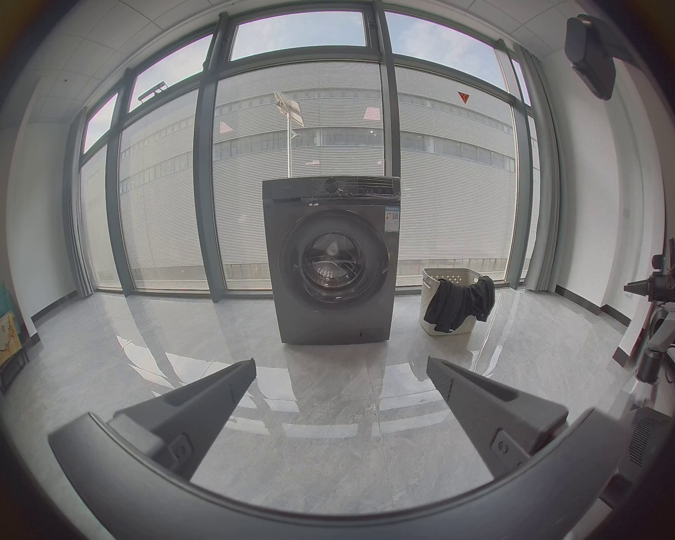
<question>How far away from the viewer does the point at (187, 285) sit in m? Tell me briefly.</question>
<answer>1.53 m or so.</answer>
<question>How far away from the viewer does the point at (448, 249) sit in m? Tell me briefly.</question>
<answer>1.48 m or so.</answer>
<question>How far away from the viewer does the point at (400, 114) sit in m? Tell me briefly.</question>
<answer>1.11 m or so.</answer>
